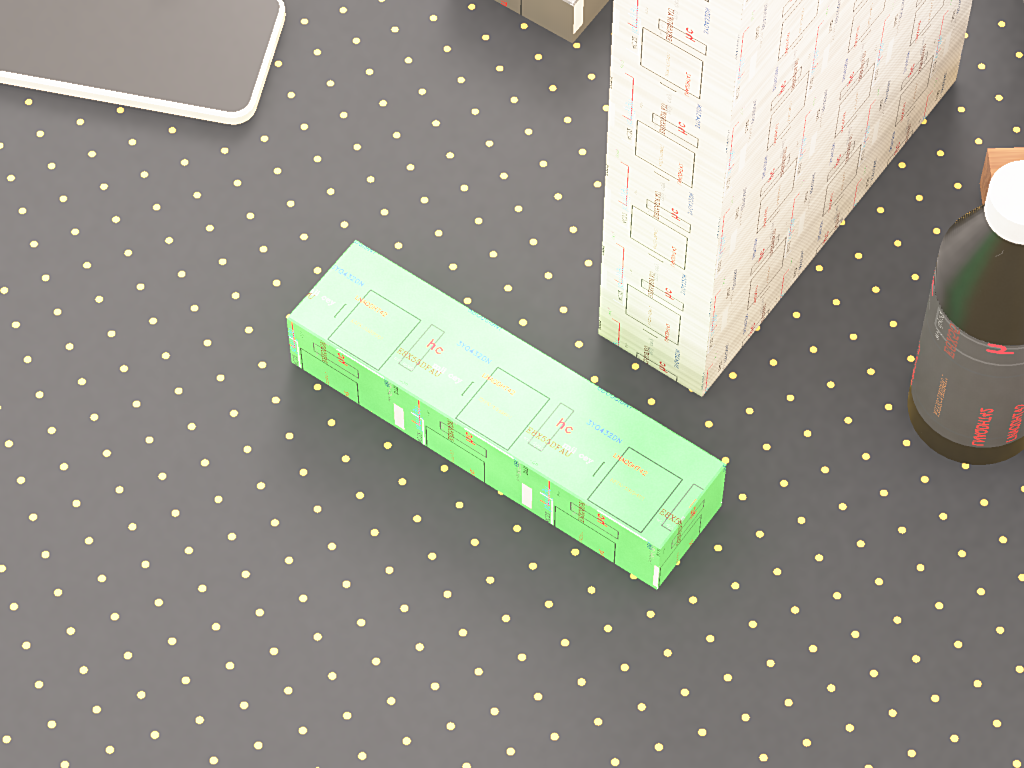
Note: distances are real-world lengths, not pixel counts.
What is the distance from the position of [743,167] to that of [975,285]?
0.335ft

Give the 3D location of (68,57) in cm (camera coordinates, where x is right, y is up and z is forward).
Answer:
(-20.0, 14.7, 140.3)

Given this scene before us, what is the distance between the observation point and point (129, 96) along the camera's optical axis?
4.569 feet

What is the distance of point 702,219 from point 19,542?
31.6 centimetres

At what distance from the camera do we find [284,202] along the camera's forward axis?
1.373 metres

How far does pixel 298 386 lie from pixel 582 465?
0.139 m

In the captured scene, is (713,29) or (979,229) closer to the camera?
(713,29)

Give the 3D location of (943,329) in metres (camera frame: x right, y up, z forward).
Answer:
(0.172, 0.022, 1.238)

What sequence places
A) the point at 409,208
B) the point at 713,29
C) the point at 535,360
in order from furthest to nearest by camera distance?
the point at 409,208
the point at 535,360
the point at 713,29

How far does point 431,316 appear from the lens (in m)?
1.299

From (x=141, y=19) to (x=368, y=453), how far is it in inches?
9.74

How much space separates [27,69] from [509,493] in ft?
1.005

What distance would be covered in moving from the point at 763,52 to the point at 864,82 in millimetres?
149

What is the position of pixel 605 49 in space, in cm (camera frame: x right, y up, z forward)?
(4.3, 15.2, 141.5)

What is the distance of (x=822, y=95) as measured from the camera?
1.234 m

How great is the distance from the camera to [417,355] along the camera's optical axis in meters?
1.289

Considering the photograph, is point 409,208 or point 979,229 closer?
point 979,229

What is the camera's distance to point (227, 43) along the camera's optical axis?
4.616 feet

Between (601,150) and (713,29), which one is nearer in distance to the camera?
(713,29)

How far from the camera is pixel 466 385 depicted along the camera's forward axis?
128.1 centimetres

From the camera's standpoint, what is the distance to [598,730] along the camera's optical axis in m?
1.242

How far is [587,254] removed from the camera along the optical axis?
135.9cm

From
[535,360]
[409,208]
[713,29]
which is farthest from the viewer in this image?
[409,208]
